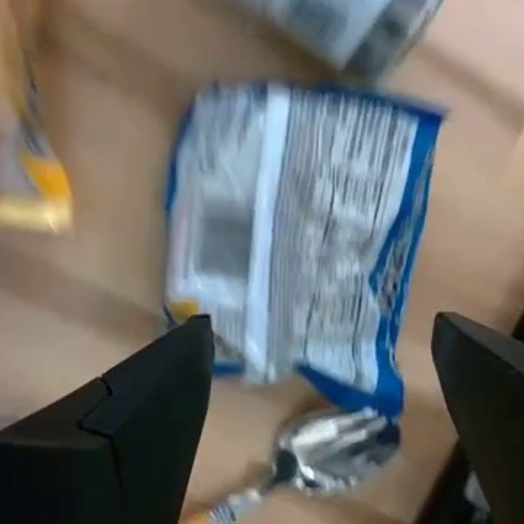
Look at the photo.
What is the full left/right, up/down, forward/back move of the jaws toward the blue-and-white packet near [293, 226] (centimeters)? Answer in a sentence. Along the gripper's own axes, the blue-and-white packet near [293, 226] is offset from the fingertips by 0.9 centimetres to the left, 0.1 centimetres up and 8.9 centimetres forward.
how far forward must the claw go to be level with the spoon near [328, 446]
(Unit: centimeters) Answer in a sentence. The along-axis distance from the fingertips to the spoon near [328, 446] works out to 8.2 centimetres.
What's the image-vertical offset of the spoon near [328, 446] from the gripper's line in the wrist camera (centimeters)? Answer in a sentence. Seen from the wrist camera, the spoon near [328, 446] sits off the gripper axis vertically, at 10.4 centimetres down.
